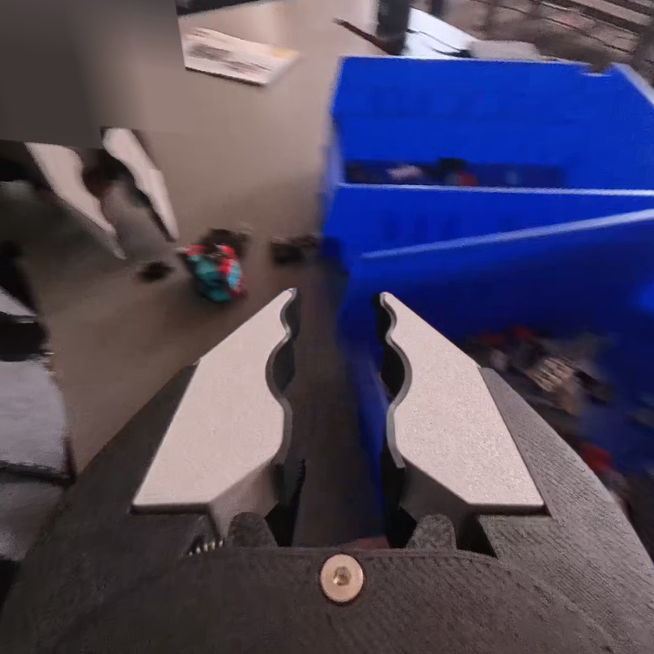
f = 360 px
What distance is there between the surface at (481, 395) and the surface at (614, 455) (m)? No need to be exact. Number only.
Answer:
0.24
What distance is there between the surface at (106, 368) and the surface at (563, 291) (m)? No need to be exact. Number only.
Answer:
0.36
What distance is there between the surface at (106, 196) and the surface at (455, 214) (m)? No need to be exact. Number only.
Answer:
0.37
